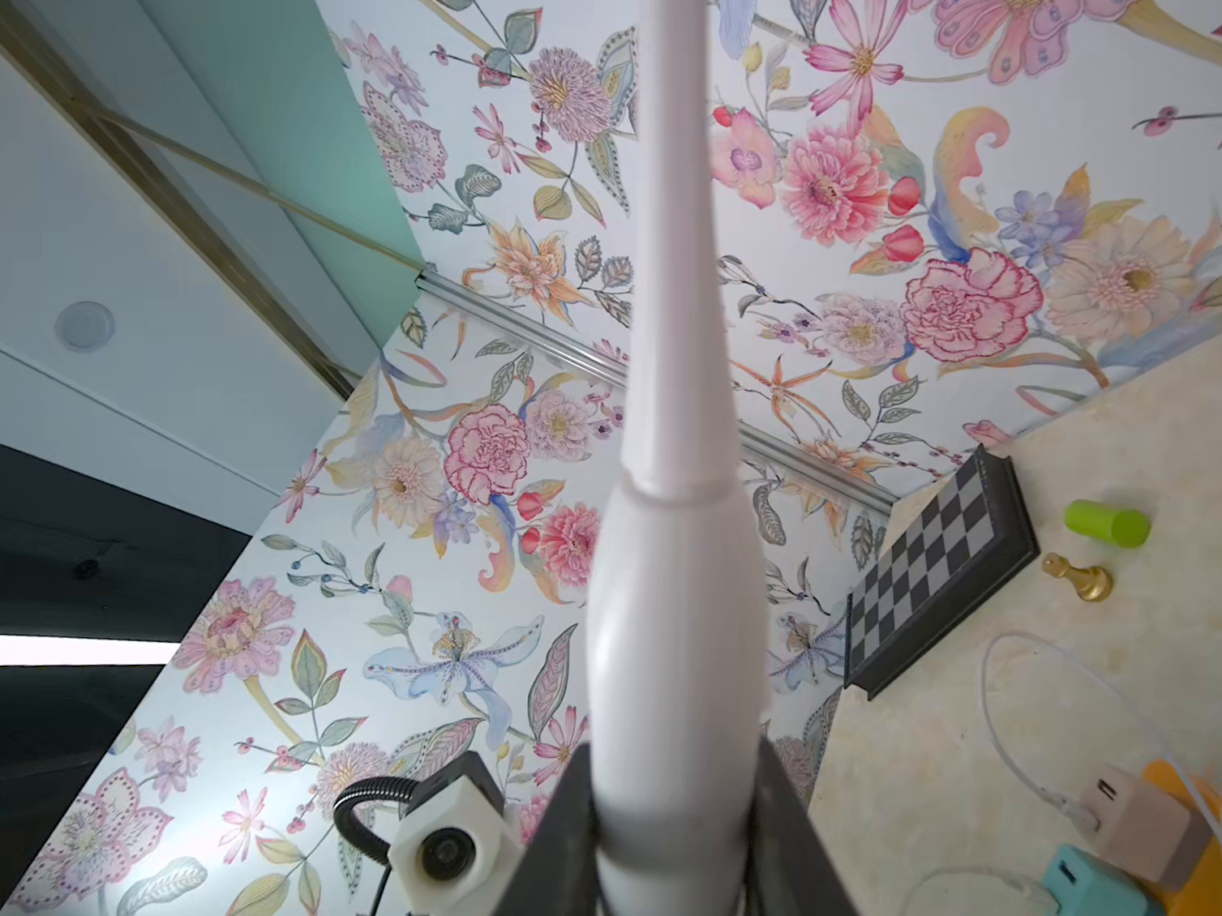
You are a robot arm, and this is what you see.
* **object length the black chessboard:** 31.5 cm
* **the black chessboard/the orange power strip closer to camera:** The orange power strip
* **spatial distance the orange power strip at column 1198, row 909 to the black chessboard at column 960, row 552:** 34.7 cm
